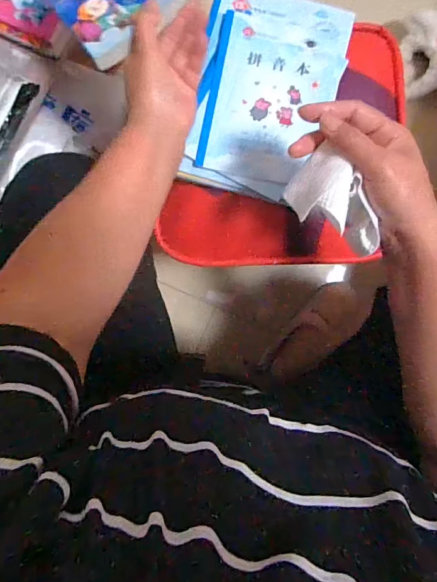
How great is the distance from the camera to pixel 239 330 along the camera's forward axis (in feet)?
2.816

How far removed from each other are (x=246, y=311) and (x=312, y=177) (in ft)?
1.798

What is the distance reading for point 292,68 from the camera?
45.1 cm

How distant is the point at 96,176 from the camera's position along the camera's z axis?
0.327m

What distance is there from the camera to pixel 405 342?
35.7 cm

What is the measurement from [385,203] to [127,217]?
0.211 meters

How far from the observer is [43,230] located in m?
0.323

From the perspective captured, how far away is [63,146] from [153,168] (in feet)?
1.350

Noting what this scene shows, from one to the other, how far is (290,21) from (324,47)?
0.056m

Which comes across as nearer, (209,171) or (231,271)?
(209,171)

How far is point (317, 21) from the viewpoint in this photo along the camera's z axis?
452mm

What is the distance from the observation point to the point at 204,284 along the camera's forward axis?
33.86 inches

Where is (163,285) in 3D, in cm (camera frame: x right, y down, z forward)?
(-11.2, -2.0, 85.9)

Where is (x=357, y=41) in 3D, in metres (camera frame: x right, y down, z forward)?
(0.200, -0.359, 0.517)

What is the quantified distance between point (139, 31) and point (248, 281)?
55.9cm

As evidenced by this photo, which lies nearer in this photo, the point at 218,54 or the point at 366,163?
the point at 366,163

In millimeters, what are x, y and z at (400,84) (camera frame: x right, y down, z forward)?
(252, -286, 503)

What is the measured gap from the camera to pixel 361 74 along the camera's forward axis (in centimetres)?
52.3

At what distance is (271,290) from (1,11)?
640mm

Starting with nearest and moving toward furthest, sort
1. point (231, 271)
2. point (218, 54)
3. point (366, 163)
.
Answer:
point (366, 163), point (218, 54), point (231, 271)

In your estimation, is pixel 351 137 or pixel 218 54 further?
pixel 218 54

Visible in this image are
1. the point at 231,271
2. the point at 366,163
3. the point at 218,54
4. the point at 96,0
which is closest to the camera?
the point at 366,163

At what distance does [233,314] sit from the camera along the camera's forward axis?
2.819 ft
